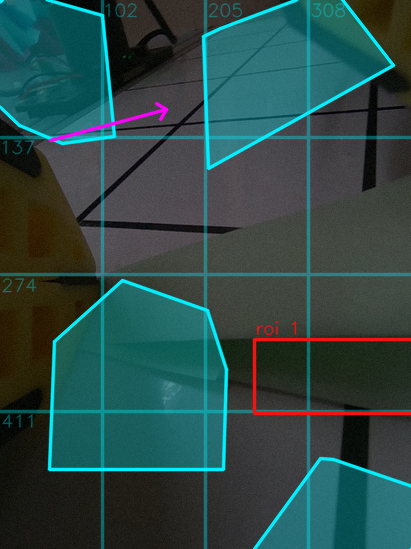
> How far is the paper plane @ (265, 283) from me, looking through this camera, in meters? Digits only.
0.079
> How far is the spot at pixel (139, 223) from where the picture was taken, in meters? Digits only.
0.119
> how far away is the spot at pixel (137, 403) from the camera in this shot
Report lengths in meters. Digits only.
0.067
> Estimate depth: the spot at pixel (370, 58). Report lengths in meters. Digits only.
0.061
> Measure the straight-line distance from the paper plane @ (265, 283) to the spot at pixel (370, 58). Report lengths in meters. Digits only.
0.048
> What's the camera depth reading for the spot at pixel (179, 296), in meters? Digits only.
0.083
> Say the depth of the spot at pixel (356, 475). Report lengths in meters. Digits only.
0.051
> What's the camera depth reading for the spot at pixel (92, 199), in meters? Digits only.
0.141
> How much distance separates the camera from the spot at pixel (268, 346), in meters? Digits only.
0.068
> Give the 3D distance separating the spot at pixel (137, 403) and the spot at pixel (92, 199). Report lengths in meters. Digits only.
0.099
